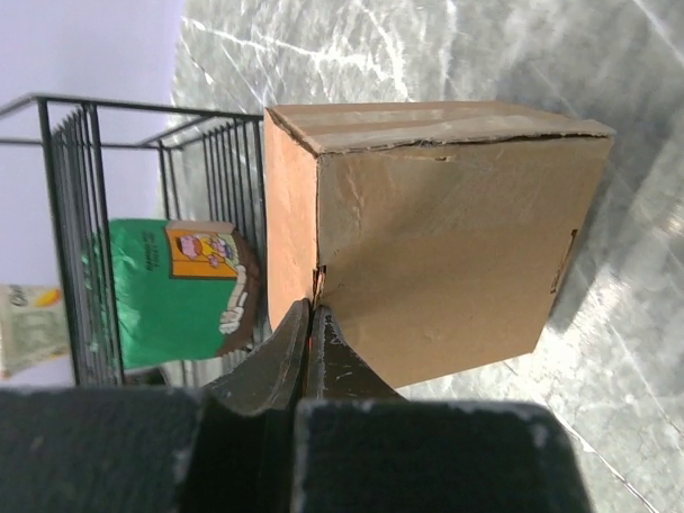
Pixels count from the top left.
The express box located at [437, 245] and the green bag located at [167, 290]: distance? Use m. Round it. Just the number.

0.25

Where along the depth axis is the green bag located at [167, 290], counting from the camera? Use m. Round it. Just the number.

0.33

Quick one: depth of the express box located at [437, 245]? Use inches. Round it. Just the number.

6

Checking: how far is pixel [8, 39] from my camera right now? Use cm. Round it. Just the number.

41

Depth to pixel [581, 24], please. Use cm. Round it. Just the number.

19

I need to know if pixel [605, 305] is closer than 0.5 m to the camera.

yes

